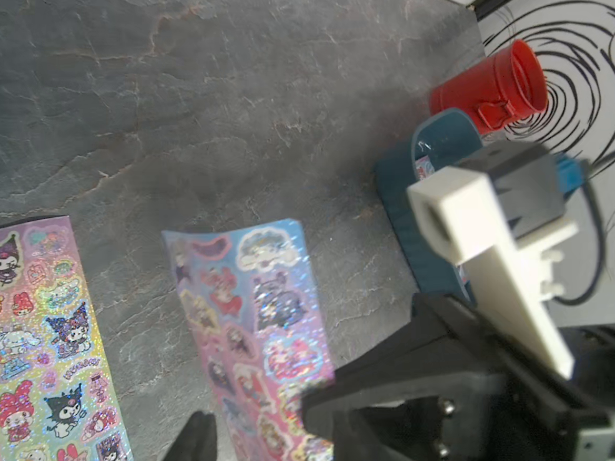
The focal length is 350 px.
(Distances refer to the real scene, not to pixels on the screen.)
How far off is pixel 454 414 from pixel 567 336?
73 millimetres

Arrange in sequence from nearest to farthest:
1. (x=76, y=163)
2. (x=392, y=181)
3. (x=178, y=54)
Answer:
(x=76, y=163) < (x=178, y=54) < (x=392, y=181)

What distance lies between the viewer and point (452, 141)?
50.5 cm

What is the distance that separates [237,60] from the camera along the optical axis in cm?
34.9

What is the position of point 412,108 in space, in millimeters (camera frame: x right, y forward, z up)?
(147, 524, 165)

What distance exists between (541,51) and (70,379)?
0.847 m

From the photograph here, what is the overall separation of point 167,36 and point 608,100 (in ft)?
2.294

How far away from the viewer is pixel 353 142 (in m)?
0.436

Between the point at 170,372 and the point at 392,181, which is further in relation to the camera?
the point at 392,181

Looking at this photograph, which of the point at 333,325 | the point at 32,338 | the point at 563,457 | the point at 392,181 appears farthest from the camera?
the point at 392,181

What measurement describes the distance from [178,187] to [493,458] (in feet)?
0.859

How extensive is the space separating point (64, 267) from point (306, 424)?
0.620ft

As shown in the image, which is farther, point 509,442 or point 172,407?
point 172,407

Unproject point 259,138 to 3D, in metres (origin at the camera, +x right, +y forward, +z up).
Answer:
(-0.050, 0.351, 0.087)

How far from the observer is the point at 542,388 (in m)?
0.152

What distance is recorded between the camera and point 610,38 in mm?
619

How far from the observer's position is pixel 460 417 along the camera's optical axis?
16.1 cm

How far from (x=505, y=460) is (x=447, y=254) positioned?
3.28 inches

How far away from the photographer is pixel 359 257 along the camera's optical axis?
410 mm

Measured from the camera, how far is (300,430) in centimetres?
17.6

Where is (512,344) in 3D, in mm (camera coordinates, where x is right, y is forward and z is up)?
(92, 172, -48)

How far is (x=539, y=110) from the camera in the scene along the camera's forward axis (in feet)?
1.611
